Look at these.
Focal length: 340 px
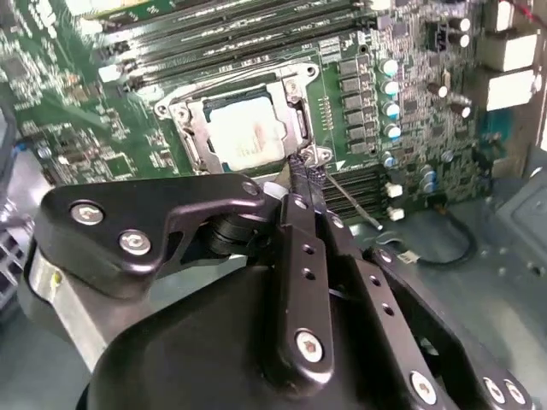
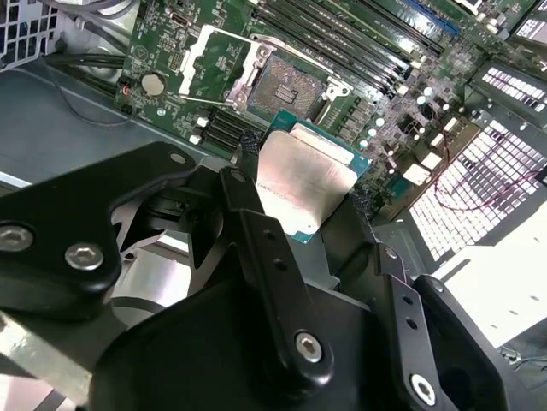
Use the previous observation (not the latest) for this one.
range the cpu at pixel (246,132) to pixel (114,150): 3.5 inches
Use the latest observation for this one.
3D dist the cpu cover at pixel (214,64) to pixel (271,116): 2.8 inches
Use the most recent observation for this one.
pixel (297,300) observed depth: 2.8 inches
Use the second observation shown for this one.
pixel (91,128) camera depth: 11.4 inches
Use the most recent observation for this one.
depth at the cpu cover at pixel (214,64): 12.0 inches
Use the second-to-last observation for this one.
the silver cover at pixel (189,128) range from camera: 8.4 inches
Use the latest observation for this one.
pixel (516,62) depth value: 9.6 inches
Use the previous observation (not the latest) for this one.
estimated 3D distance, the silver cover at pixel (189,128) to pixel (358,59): 4.3 inches
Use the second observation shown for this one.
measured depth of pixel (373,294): 3.9 inches
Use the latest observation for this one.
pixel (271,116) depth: 13.0 inches
